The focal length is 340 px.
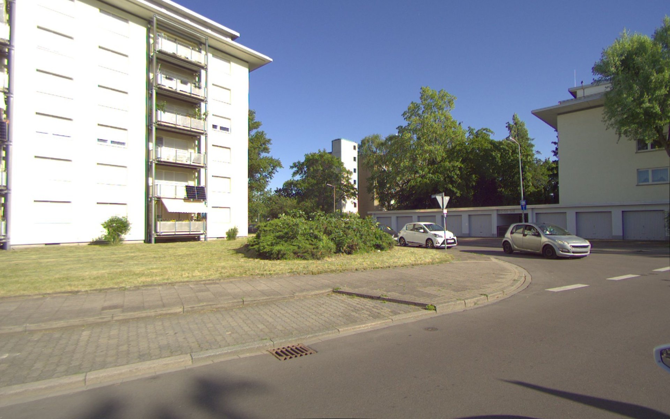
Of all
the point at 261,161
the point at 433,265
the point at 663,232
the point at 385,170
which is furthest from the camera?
the point at 261,161

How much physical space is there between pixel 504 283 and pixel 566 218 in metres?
25.7

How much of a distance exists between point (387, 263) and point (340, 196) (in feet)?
188

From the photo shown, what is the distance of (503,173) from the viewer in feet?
235

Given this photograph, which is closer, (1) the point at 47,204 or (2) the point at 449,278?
(2) the point at 449,278

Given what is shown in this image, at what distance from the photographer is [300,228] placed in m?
12.9

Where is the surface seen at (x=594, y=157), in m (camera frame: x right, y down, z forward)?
(24.12, -4.95, 32.32)

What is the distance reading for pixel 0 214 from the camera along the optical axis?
19.8 metres

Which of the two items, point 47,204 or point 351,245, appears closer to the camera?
point 351,245

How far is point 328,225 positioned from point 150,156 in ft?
63.1

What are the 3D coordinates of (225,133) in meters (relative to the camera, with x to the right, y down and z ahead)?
(-10.71, -7.26, 32.89)

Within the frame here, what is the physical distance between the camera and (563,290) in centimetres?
750

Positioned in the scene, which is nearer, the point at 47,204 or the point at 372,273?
the point at 372,273

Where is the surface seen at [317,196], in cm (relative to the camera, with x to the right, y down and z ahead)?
(-383, -284, 6370)

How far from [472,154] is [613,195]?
45.6 feet

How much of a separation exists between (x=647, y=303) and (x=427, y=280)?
3945 millimetres

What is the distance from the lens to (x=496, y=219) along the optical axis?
108ft

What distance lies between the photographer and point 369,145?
5512 centimetres

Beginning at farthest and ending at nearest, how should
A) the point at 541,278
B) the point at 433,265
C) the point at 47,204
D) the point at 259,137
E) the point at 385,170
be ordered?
1. the point at 259,137
2. the point at 385,170
3. the point at 47,204
4. the point at 433,265
5. the point at 541,278

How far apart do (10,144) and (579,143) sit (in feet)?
148

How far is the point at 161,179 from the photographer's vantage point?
2885 centimetres

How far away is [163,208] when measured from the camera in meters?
28.9

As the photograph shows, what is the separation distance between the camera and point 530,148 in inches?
3107
